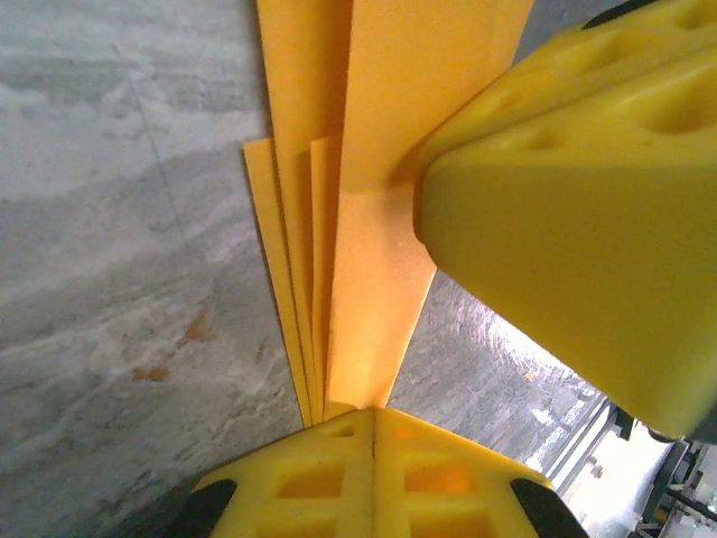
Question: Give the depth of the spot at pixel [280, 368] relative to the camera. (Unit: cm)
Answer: 7.2 cm.

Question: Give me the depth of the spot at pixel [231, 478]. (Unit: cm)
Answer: 6.4 cm.

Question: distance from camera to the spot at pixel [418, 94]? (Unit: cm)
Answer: 6.1 cm.

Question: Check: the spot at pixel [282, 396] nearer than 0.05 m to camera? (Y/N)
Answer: N.

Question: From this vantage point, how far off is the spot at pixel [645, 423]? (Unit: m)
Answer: 0.050 m.

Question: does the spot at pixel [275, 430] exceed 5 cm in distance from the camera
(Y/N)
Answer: Y.

